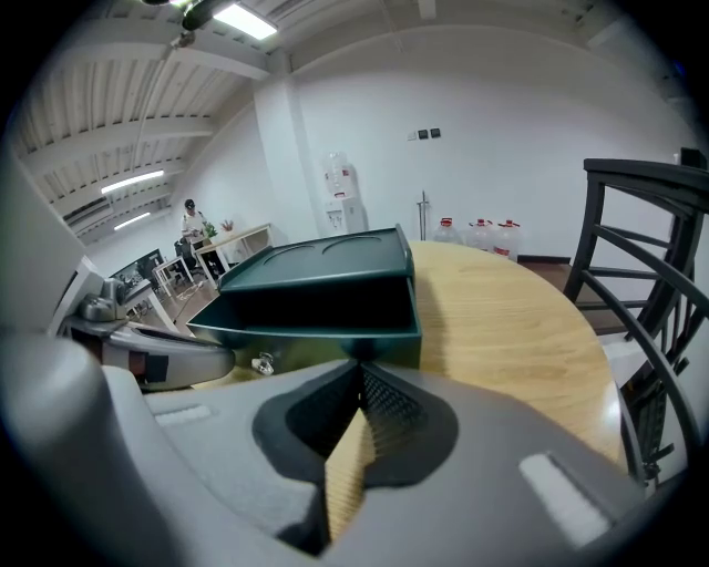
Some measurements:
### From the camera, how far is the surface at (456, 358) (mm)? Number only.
122

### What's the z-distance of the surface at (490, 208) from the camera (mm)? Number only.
1279

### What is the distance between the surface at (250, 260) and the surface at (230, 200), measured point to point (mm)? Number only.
3155

